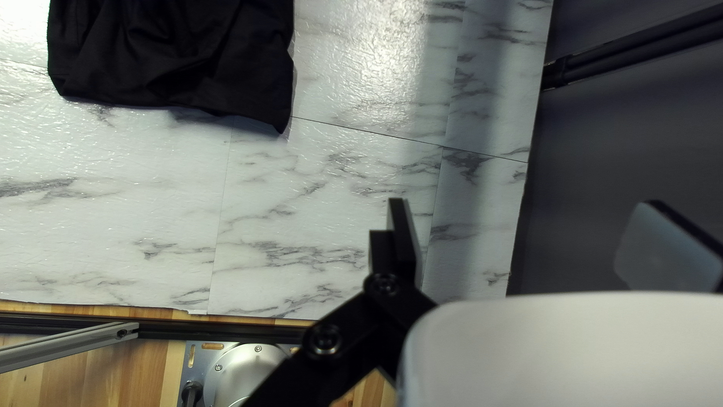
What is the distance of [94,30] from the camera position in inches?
17.75

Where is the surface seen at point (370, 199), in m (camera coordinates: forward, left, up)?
(0.576, -0.030, 0.009)

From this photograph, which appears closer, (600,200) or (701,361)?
(701,361)

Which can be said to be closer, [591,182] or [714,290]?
[714,290]

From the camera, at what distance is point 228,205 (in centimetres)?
52.2

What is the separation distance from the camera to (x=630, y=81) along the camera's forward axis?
1.709 feet

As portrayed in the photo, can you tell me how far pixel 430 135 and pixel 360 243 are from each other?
0.19 metres

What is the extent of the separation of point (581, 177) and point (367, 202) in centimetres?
31.5

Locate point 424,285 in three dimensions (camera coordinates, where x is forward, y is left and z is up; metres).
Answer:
(0.610, -0.115, -0.122)

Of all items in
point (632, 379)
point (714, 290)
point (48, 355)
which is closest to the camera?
point (632, 379)

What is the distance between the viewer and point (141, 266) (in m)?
0.50

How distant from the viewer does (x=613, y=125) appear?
0.54 meters

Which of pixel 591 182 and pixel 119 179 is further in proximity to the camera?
pixel 591 182

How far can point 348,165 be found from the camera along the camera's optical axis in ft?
1.84

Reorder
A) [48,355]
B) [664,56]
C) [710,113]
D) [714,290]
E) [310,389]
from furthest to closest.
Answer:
[664,56], [710,113], [48,355], [714,290], [310,389]

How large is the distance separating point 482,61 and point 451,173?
17.8cm

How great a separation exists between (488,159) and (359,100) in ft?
0.75

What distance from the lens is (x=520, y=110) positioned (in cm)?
63.4

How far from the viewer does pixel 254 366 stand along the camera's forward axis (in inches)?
18.97

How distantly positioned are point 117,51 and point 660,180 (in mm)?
663

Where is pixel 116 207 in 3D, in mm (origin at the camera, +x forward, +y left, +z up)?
(485, 286, -1)

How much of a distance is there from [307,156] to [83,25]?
11.72 inches

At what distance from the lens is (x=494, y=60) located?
0.61 metres
